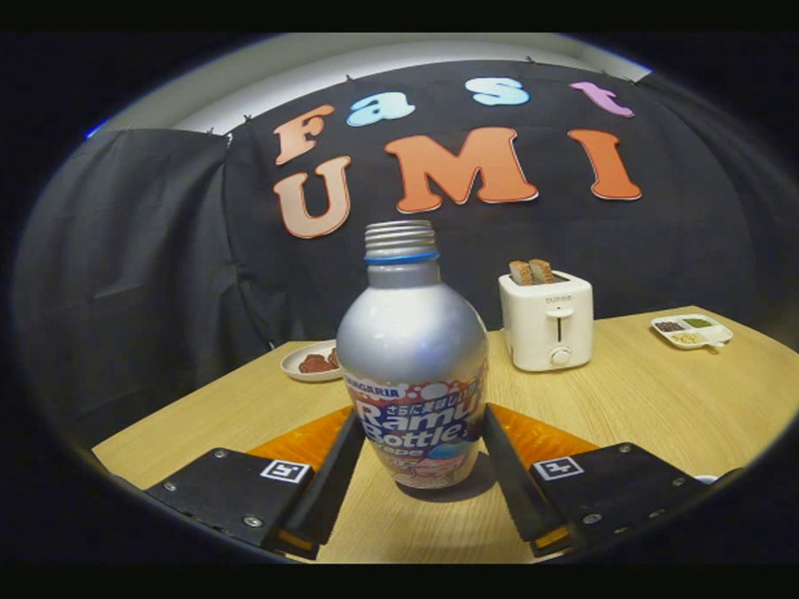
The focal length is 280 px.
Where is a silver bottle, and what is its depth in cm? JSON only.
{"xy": [411, 334], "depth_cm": 10.1}
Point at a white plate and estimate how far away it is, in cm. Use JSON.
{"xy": [323, 347], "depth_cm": 72.6}
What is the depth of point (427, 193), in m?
0.767
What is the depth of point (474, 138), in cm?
65.4
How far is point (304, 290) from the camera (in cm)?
107.5
